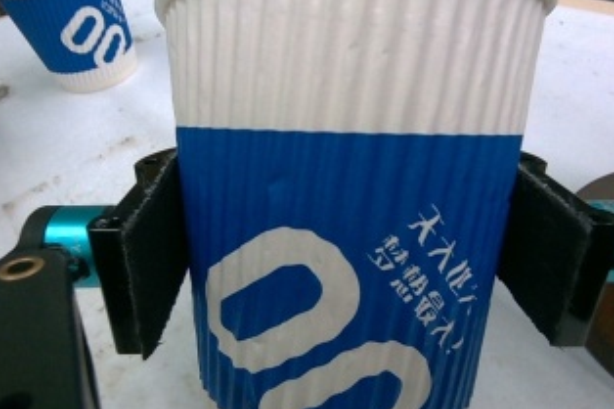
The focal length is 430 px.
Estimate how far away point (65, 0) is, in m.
0.25
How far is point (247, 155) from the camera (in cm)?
6.3
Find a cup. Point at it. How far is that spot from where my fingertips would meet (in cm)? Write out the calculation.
Where the fingertips would meet: pixel (334, 223), depth ≈ 11.2 cm
Cup: pixel (347, 208), depth ≈ 6.2 cm
Forward = object depth − fingertip depth = 6.2 − 11.2 = -5.0 cm
Right of the fingertips ≈ -0.2 cm
Down from the fingertips ≈ -0.5 cm
Total distance = √(forward² + right² + down²) = √((-5.0)² + (-0.2)² + (-0.5)²) = 5.0 cm
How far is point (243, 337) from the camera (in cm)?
7.4
